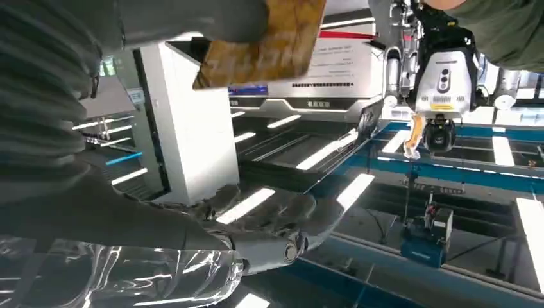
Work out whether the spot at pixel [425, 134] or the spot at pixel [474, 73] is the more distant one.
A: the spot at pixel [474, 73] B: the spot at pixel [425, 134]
B
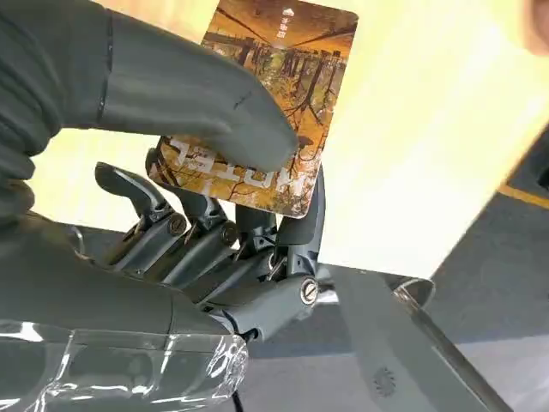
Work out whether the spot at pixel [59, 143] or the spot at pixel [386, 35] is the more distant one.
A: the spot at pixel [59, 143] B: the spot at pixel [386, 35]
B
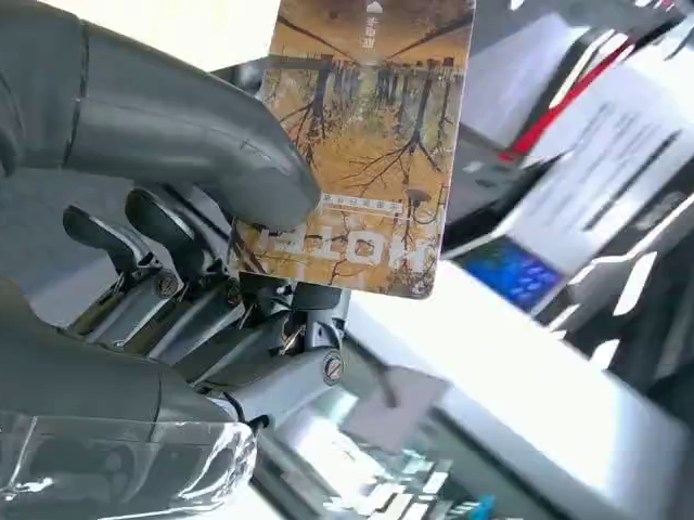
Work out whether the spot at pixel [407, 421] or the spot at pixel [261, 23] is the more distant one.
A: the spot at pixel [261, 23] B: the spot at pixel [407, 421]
B
